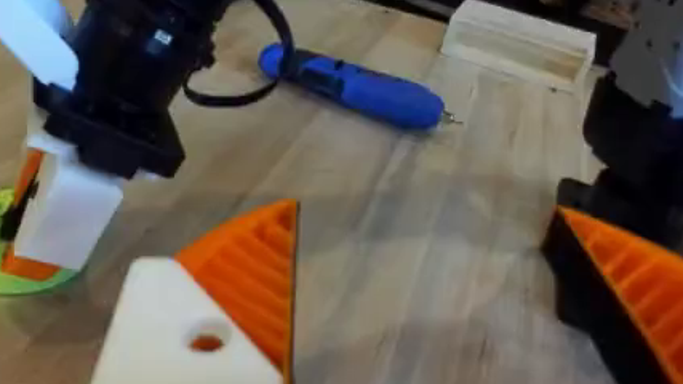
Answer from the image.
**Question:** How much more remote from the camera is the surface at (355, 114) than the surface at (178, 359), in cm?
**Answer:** It's 52.0 centimetres farther away.

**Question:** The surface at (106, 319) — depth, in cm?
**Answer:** The camera is 33.8 centimetres from the surface at (106, 319).

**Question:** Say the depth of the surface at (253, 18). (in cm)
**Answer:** About 79.6 centimetres from the camera.

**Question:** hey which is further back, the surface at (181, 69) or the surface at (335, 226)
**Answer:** The surface at (335, 226) is deeper.

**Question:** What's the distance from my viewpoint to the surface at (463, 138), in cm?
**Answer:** Looks like 63.0 centimetres.

